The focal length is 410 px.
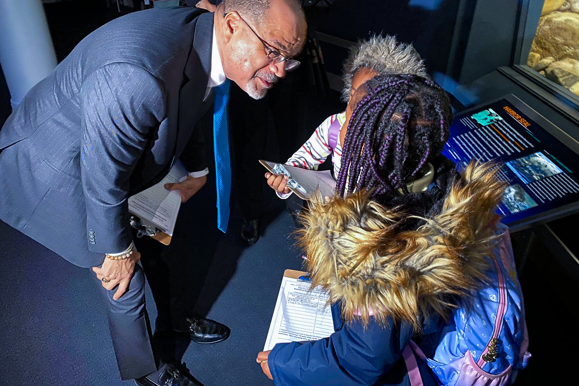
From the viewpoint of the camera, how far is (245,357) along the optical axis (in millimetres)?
2094

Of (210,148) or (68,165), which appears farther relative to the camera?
(210,148)

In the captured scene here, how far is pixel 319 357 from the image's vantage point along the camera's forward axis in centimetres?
119

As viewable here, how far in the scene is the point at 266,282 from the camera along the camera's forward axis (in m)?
2.46

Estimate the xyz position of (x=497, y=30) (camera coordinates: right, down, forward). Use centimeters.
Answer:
(141, -111, 282)

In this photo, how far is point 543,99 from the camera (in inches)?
91.9

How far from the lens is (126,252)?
141 cm

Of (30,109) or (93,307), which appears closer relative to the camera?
(30,109)

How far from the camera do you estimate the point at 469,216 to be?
1035 millimetres

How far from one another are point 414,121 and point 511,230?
0.94m

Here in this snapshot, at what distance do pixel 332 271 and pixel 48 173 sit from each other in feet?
3.16

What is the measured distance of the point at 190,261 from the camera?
8.41 feet

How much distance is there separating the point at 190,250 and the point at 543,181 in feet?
6.43

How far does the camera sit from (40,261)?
8.13ft

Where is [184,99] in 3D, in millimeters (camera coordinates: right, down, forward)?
(-327, -291, 1296)

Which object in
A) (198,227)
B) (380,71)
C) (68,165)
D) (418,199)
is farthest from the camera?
(198,227)

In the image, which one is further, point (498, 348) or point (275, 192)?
point (275, 192)

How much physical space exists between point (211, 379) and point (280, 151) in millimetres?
1414

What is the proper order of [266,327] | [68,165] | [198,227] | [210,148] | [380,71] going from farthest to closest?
1. [210,148]
2. [198,227]
3. [266,327]
4. [380,71]
5. [68,165]

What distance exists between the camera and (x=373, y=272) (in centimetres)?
100

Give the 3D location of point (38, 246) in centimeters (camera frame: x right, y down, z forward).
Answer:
(-155, 33, 256)

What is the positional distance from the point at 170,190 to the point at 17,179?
59cm

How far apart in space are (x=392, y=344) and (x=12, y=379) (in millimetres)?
1805
